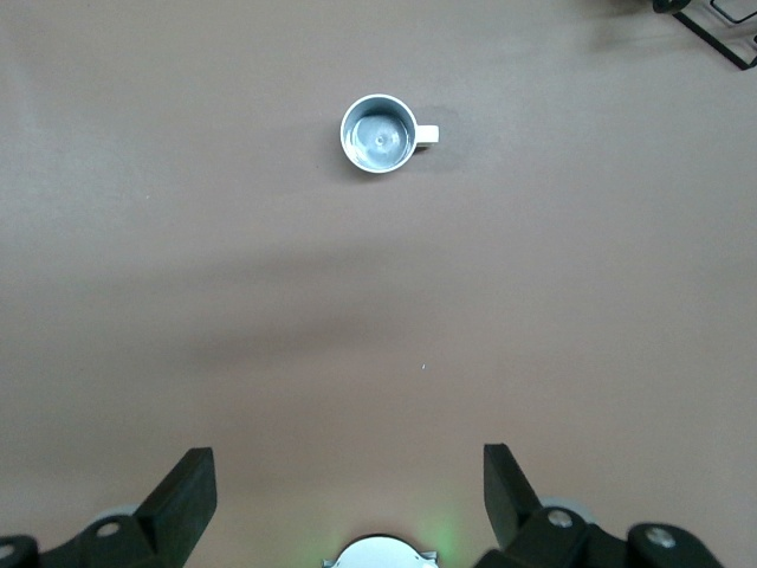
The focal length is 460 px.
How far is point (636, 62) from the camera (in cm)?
55.4
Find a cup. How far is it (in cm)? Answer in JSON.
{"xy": [380, 133], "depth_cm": 57.5}
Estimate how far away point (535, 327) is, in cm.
63.7
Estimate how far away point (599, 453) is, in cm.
68.0
